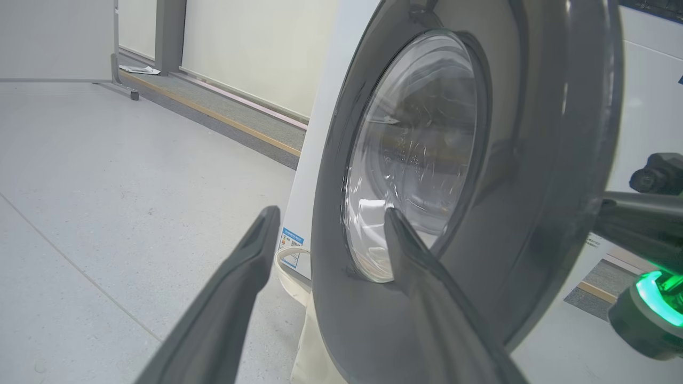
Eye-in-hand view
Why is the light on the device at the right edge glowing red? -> The light on that device is glowing green, not red.
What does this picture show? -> Two dark gripper fingers are in front of a white washing machine with its grey-rimmed glass door open, on a pale floor, with part of another robot arm with a glowing light at the right.
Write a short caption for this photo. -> A robot gripper reaches toward the open round door of a front-loading washing machine.
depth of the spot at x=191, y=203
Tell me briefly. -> The spot at x=191, y=203 lies at roughly 0.914 m from the camera.
